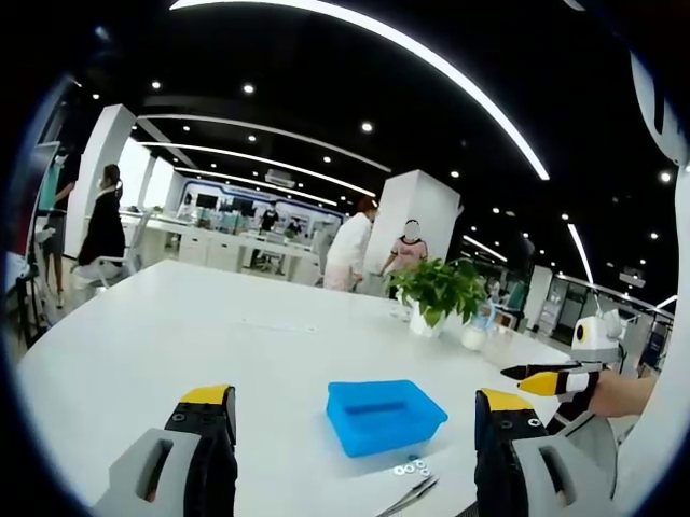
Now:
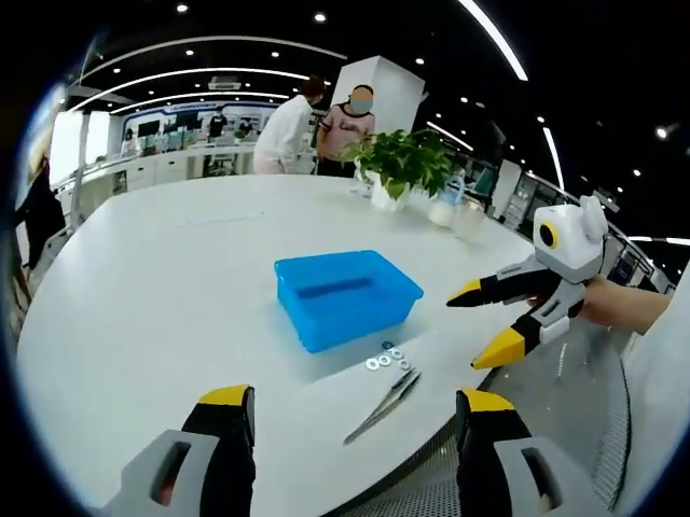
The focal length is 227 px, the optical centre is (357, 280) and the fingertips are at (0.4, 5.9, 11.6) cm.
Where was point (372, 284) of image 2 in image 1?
[406, 408]
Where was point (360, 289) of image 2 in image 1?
[396, 411]
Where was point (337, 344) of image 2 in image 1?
[372, 453]
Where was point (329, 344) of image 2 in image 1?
[365, 452]
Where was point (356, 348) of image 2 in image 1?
[387, 457]
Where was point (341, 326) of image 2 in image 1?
[378, 440]
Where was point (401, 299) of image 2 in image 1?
[428, 422]
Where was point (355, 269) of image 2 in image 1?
[393, 395]
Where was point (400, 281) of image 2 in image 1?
[429, 407]
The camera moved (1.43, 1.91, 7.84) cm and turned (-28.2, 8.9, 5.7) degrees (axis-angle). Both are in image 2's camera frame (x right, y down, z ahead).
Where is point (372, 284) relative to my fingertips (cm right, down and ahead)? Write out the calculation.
Match in image 1: (406, 408)
Lens distortion: too large to triangulate
Depth: about 37.1 cm
Right of the camera = (x - centre x) * depth / focal length = (372 - 357) * 37.1 / 227 = 2.5 cm
Down from the camera = (y - centre y) * depth / focal length = (284 - 280) * 37.1 / 227 = 0.7 cm
Offset = (right, down, depth) - fingertips = (2.5, 0.7, 37.1) - (0.4, 5.9, 11.6) = (2.1, -5.2, 25.5) cm
Between the fingers? no
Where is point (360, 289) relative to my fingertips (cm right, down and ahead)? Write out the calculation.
Match in image 1: (396, 411)
Lens distortion: too large to triangulate
Depth: about 36.3 cm
Right of the camera = (x - centre x) * depth / focal length = (360 - 357) * 36.3 / 227 = 0.5 cm
Down from the camera = (y - centre y) * depth / focal length = (289 - 280) * 36.3 / 227 = 1.4 cm
Offset = (right, down, depth) - fingertips = (0.5, 1.4, 36.3) - (0.4, 5.9, 11.6) = (0.1, -4.5, 24.7) cm
Between the fingers? no
